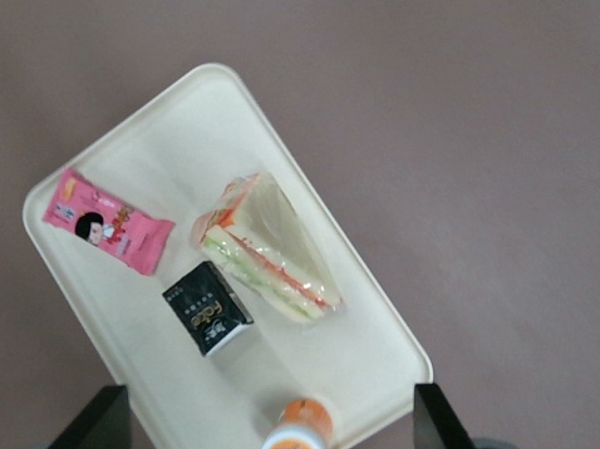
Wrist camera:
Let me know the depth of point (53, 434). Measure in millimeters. 494mm.
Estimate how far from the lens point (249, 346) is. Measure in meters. 0.465m.
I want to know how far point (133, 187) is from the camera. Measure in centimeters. 48.5cm.
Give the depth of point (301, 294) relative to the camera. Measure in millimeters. 425mm.
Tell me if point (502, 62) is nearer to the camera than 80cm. Yes.
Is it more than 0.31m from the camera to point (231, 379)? Yes.
